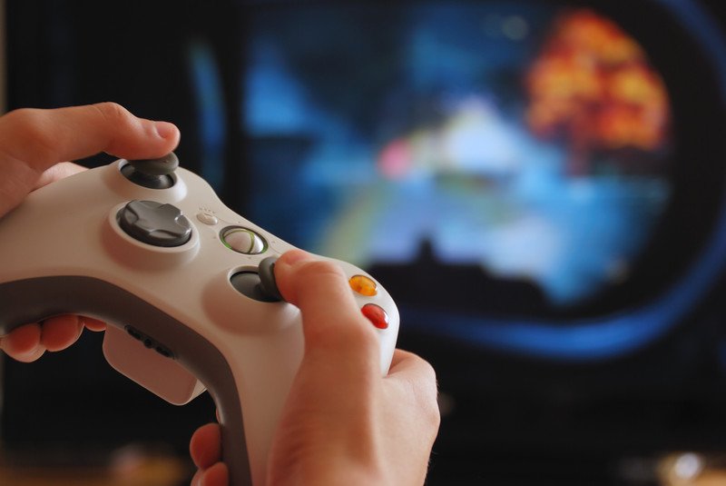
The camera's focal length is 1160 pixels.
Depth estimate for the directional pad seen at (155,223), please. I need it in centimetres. Around 38 cm.
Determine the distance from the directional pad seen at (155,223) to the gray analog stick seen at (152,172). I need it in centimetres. Around 3 cm.
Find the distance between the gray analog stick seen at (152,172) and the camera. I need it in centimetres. Around 41 cm.
